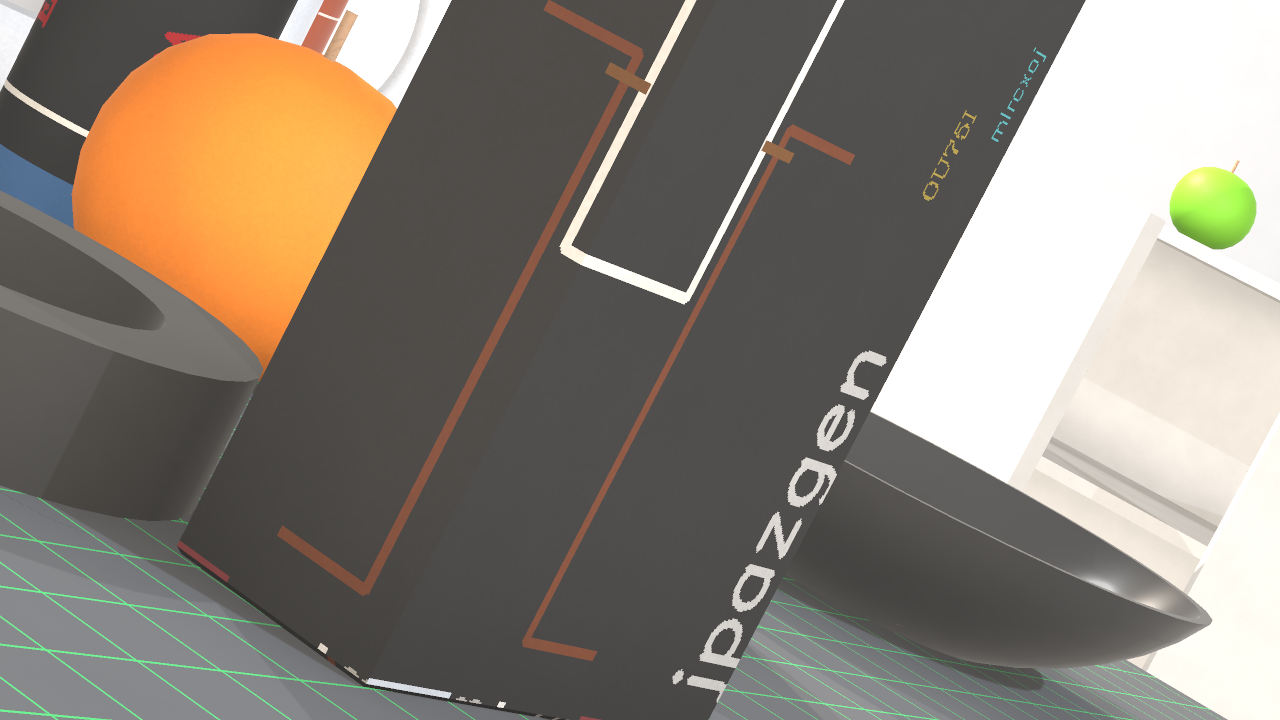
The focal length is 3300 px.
- the spot at pixel (x=963, y=647) depth estimate: 29.9 inches.
- the spot at pixel (x=203, y=239) depth estimate: 24.1 inches.
- the spot at pixel (x=628, y=670) depth estimate: 20.1 inches.
- the spot at pixel (x=383, y=228) depth estimate: 18.7 inches.
- the spot at pixel (x=1073, y=39) depth estimate: 180.3 inches.
- the spot at pixel (x=1197, y=110) depth estimate: 184.0 inches.
- the spot at pixel (x=963, y=647) to the spot at pixel (x=1073, y=39) dist: 153.1 inches.
